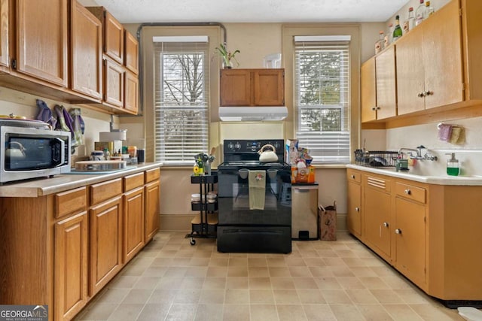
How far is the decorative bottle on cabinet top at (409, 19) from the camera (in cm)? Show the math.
Opposite edges: (410, 7), (408, 31)
True span ≈ 23.1 cm
Span in the image = √((410 − 408)² + (31 − 7)²) = 24 px
Focal length ≈ 250 px
Distance = focal length × true span / span in the image = 250 × 23.1 / 24 = 240.6 cm
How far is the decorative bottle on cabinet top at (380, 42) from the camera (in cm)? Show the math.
Opposite edges: (383, 30), (375, 53)
True span ≈ 28.6 cm
Span in the image = √((383 − 375)² + (53 − 30)²) = 24 px
Distance = focal length × true span / span in the image = 250 × 28.6 / 24 = 297.9 cm
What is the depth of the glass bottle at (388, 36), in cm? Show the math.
Opposite edges: (388, 23), (387, 46)
True span ≈ 27.0 cm
Span in the image = √((388 − 387)² + (46 − 23)²) = 23 px
Distance = focal length × true span / span in the image = 250 × 27.0 / 23 = 293.5 cm
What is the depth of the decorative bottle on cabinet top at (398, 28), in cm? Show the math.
Opposite edges: (398, 14), (394, 40)
True span ≈ 26.6 cm
Span in the image = √((398 − 394)² + (40 − 14)²) = 26 px
Distance = focal length × true span / span in the image = 250 × 26.6 / 26 = 255.8 cm
